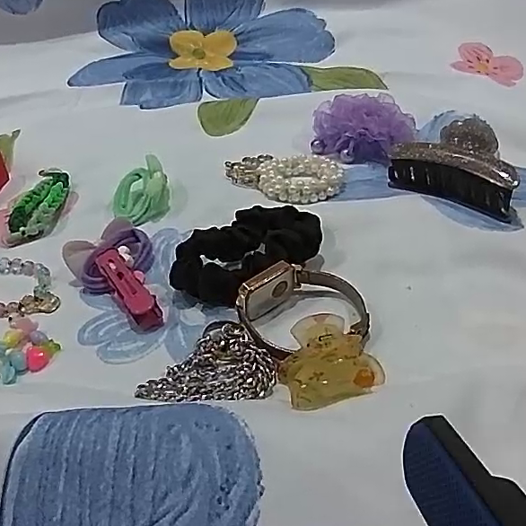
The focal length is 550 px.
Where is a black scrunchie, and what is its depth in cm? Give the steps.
Pixel: (261, 236)
Edges: (177, 290), (306, 212)
Size in the image = √((306 - 177)² + (290 - 212)²) = 151 px
True size ≈ 8.7 cm
Distance from the camera = focal length · true size / size in the image = 550 · 8.7 / 151 = 31.7 cm
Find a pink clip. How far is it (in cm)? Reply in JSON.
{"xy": [127, 284], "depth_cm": 30.2}
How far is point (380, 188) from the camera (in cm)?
35.7
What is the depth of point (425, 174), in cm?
33.7
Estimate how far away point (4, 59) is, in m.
0.622
